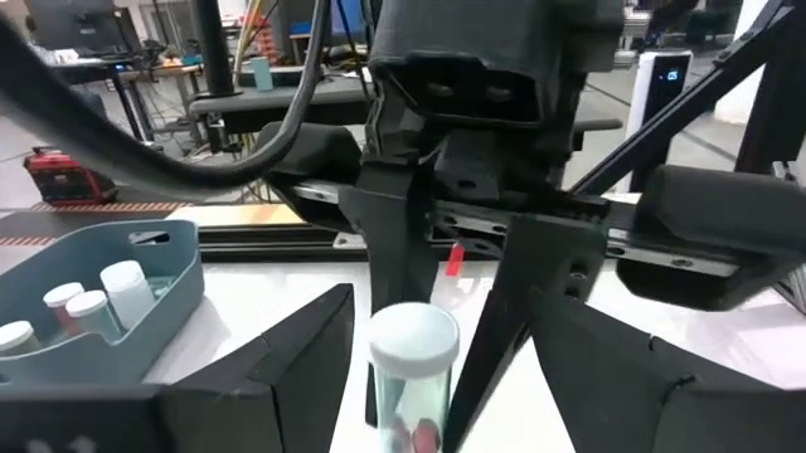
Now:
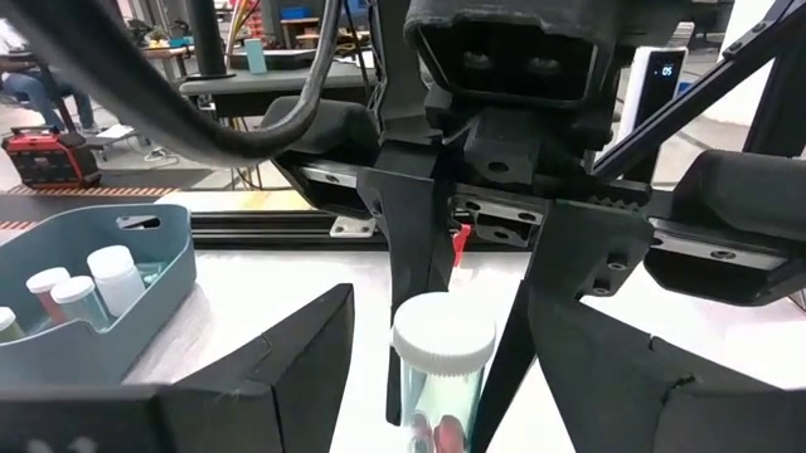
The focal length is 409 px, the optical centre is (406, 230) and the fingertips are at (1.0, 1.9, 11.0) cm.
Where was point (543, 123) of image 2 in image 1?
[506, 144]
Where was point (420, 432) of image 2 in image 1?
[397, 433]
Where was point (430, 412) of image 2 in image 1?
[407, 415]
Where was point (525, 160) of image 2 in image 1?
[489, 178]
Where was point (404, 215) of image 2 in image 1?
[381, 231]
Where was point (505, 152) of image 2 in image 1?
[471, 171]
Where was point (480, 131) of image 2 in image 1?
[448, 152]
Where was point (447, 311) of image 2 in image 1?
[414, 320]
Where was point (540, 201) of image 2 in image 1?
[510, 215]
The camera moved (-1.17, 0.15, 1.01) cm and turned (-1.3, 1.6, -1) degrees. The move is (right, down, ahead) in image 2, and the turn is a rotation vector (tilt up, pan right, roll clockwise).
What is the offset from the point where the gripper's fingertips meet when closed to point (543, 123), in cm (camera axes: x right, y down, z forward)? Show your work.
Same point in image 1: (506, 144)
Lens distortion: small
With the camera's turn undone = (506, 144) rotated by (1.3, -1.6, 1) degrees = (496, 137)
Shift in x = 496 - 543 = -47 px
Pixels from centre = 496 - 406 = 90 px
Depth = (focal length · move right - pixels from centre · move ahead) / shift = (409 · (-1.17) - 90 · 1.01) / (-47) = (-478.53 - 90.9) / (-47) = -569.43 / (-47) = 12.1 cm
Right of the camera = (x - centre x) · depth / focal length = (543 - 406) · 12.1 / 409 = 4.1 cm
Down from the camera = (y - centre y) · depth / focal length = (123 - 230) · 12.1 / 409 = -3.2 cm
Offset = (right, down, depth) - fingertips = (4.1, -3.2, 12.1) - (1.0, 1.9, 11.0) = (3.1, -5.1, 1.1) cm
Between the fingers? no
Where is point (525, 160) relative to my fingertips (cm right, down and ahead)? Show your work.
Same point in image 1: (489, 178)
Lens distortion: small
With the camera's turn undone = (489, 178) rotated by (1.3, -1.6, 1) degrees = (478, 170)
Shift in x = 478 - 525 = -47 px
Pixels from centre = 478 - 406 = 72 px
Depth = (focal length · move right - pixels from centre · move ahead) / shift = (409 · (-1.17) - 72 · 1.01) / (-47) = (-478.53 - 72.72) / (-47) = -551.25 / (-47) = 11.7 cm
Right of the camera = (x - centre x) · depth / focal length = (525 - 406) · 11.7 / 409 = 3.4 cm
Down from the camera = (y - centre y) · depth / focal length = (160 - 230) · 11.7 / 409 = -2.0 cm
Offset = (right, down, depth) - fingertips = (3.4, -2.0, 11.7) - (1.0, 1.9, 11.0) = (2.4, -3.9, 0.7) cm
Between the fingers? no
